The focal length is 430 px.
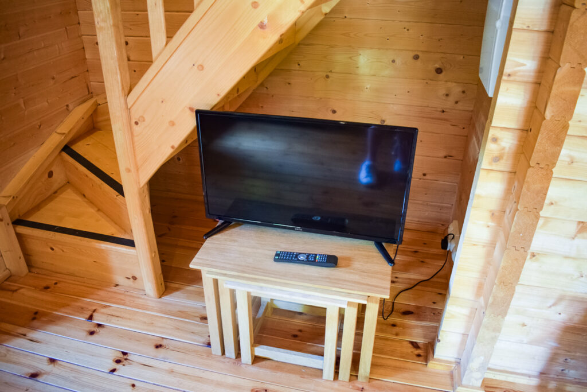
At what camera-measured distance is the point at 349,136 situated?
1.64 meters

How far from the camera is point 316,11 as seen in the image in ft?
6.95

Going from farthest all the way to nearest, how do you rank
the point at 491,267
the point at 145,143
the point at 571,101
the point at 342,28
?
1. the point at 342,28
2. the point at 145,143
3. the point at 491,267
4. the point at 571,101

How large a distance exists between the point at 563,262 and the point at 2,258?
2719mm

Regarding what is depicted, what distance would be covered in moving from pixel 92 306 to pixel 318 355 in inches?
47.5

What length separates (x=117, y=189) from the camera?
2344 mm

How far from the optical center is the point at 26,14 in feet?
7.39

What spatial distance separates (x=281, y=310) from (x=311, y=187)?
31.6 inches

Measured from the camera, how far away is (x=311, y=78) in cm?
252

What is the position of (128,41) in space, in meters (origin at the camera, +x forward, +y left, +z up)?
(2.58, 0.99, 0.92)

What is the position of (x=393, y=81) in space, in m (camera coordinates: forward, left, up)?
(2.41, -0.56, 0.64)

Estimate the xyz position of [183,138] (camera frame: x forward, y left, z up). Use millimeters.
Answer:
(1839, 472, 245)

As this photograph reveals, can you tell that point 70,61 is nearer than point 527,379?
No

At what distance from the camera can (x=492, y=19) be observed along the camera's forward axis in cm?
154

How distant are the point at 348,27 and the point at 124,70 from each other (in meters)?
1.20

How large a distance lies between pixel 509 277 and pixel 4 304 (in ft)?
7.90

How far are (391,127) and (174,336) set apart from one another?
1409 millimetres

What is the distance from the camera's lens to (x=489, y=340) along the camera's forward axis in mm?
1695

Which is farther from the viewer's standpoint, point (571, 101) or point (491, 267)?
point (491, 267)

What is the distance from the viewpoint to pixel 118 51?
69.7 inches

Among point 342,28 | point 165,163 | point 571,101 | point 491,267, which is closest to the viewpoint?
point 571,101

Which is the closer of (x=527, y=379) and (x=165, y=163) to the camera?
(x=527, y=379)

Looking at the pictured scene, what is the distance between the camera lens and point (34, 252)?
7.99 ft
